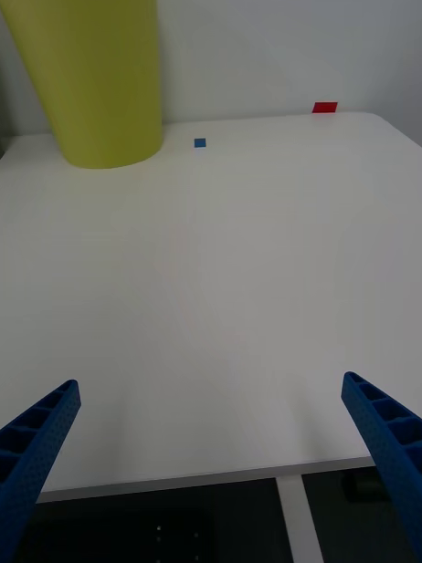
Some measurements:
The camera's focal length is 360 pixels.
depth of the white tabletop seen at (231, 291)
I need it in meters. 0.320 m
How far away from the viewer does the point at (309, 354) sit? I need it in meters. 0.266 m
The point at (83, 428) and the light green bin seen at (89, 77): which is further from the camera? the light green bin seen at (89, 77)
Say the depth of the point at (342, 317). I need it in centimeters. 29.4 cm
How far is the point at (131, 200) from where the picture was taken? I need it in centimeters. 44.8 cm
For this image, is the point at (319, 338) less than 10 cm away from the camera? no
